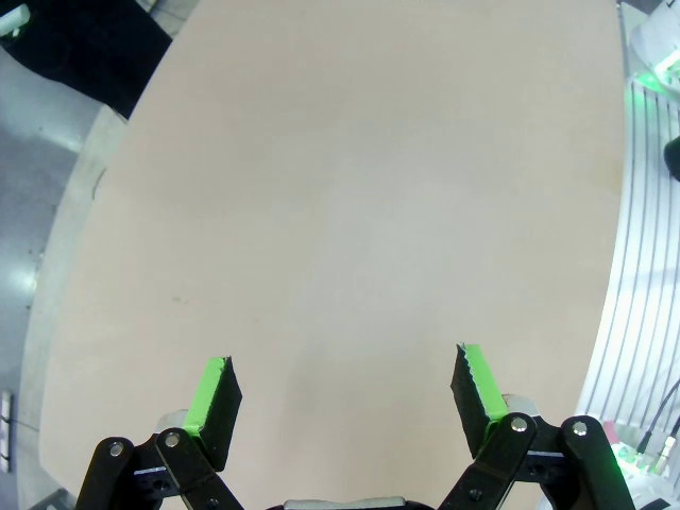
the surface at (222, 312)-to-surface at (638, 392) depth gap: 6.1 centimetres.
3D dist the surface at (222, 312) to the surface at (243, 191): 13.1 centimetres.
lens-to-surface at (34, 180) distance: 152.1 centimetres.
measured depth of the surface at (244, 79): 42.6 centimetres.
the surface at (215, 39) / the surface at (244, 79) distance: 9.4 centimetres.
